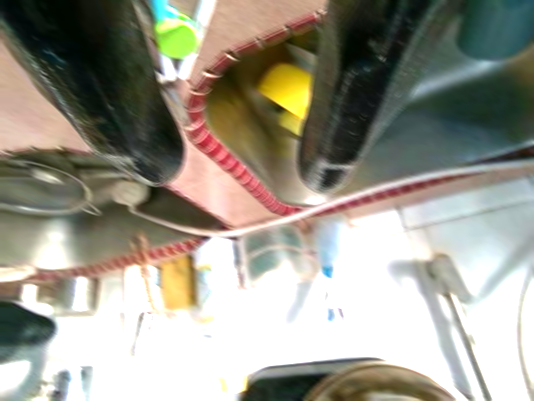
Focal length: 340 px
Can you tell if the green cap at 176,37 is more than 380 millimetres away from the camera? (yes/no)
no
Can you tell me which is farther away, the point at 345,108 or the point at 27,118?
the point at 27,118
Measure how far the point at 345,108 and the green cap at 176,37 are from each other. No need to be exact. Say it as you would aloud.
one hundred sixty-nine millimetres
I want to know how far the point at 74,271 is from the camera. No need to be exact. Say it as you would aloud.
six hundred fifty millimetres
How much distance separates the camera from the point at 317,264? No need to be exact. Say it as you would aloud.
five hundred ten millimetres
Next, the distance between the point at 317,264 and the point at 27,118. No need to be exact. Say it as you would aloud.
three hundred ninety-nine millimetres
